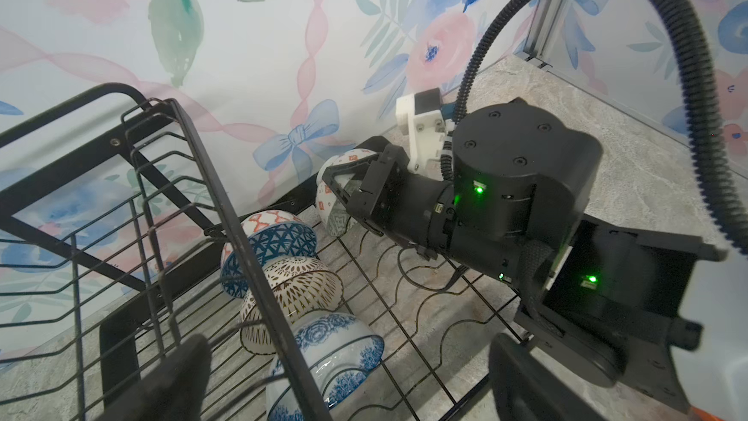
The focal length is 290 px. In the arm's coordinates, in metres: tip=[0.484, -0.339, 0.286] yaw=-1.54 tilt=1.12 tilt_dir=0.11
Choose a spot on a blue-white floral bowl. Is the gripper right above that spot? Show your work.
Blue-white floral bowl: pixel (331, 358)
Where the gripper would land: (390, 396)
Error right in the image ≈ -0.039 m
Error up in the image ≈ 0.019 m
Image right, in the arm's axes = (cos(yaw), sin(yaw)) = (cos(-1.54), sin(-1.54)) = (0.031, -1.000)
Image up, in the arm's axes = (-sin(yaw), cos(yaw)) = (1.000, 0.031)
Move = error right × image right + error up × image up = -0.039 × (0.031, -1.000) + 0.019 × (1.000, 0.031) = (0.018, 0.040) m
Target = tip + move = (0.484, -0.339) + (0.018, 0.040) = (0.502, -0.299) m
Length of the move = √(0.018² + 0.040²) = 0.044 m
Lined up (within 0.02 m)? 0.044 ≥ 0.02, so no
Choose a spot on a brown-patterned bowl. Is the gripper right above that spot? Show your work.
Brown-patterned bowl: pixel (301, 290)
Where the gripper would land: (390, 396)
Error right in the image ≈ -0.074 m
Error up in the image ≈ 0.076 m
Image right, in the arm's axes = (cos(yaw), sin(yaw)) = (cos(-1.54), sin(-1.54)) = (0.031, -1.000)
Image up, in the arm's axes = (-sin(yaw), cos(yaw)) = (1.000, 0.031)
Move = error right × image right + error up × image up = -0.074 × (0.031, -1.000) + 0.076 × (1.000, 0.031) = (0.074, 0.076) m
Target = tip + move = (0.484, -0.339) + (0.074, 0.076) = (0.558, -0.263) m
Length of the move = √(0.074² + 0.076²) = 0.106 m
Lined up (within 0.02 m)? 0.106 ≥ 0.02, so no
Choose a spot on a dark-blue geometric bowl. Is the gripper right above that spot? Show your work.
Dark-blue geometric bowl: pixel (272, 243)
Where the gripper would land: (390, 396)
Error right in the image ≈ -0.107 m
Error up in the image ≈ 0.122 m
Image right, in the arm's axes = (cos(yaw), sin(yaw)) = (cos(-1.54), sin(-1.54)) = (0.031, -1.000)
Image up, in the arm's axes = (-sin(yaw), cos(yaw)) = (1.000, 0.031)
Move = error right × image right + error up × image up = -0.107 × (0.031, -1.000) + 0.122 × (1.000, 0.031) = (0.119, 0.111) m
Target = tip + move = (0.484, -0.339) + (0.119, 0.111) = (0.603, -0.228) m
Length of the move = √(0.119² + 0.111²) = 0.163 m
Lined up (within 0.02 m)? 0.163 ≥ 0.02, so no
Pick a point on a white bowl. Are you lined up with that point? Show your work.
White bowl: pixel (329, 196)
Where the gripper would land: (390, 396)
Error right in the image ≈ -0.046 m
Error up in the image ≈ 0.169 m
Image right, in the arm's axes = (cos(yaw), sin(yaw)) = (cos(-1.54), sin(-1.54)) = (0.031, -1.000)
Image up, in the arm's axes = (-sin(yaw), cos(yaw)) = (1.000, 0.031)
Move = error right × image right + error up × image up = -0.046 × (0.031, -1.000) + 0.169 × (1.000, 0.031) = (0.168, 0.051) m
Target = tip + move = (0.484, -0.339) + (0.168, 0.051) = (0.652, -0.288) m
Length of the move = √(0.168² + 0.051²) = 0.176 m
Lined up (within 0.02 m)? 0.176 ≥ 0.02, so no
